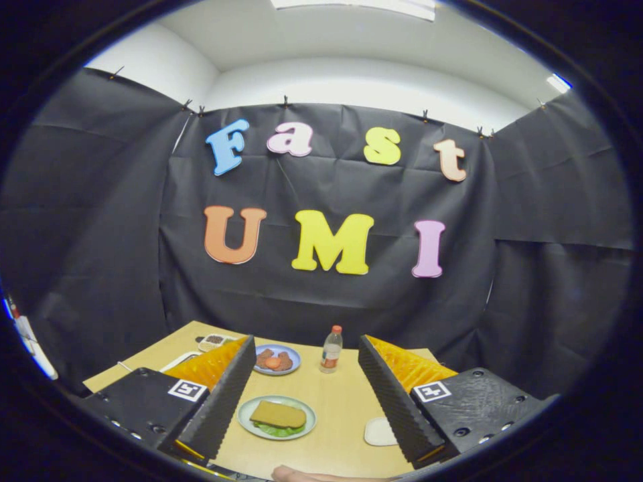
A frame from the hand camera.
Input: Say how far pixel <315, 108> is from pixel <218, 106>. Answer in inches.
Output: Pixel <218, 106> lies at a distance from pixel <315, 108> of about 24.1 inches.
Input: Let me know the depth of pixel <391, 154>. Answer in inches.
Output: From where the picture was taken, pixel <391, 154> is about 37.7 inches away.
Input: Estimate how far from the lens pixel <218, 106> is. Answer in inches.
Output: Relative to the camera, pixel <218, 106> sits at a depth of 37.4 inches.
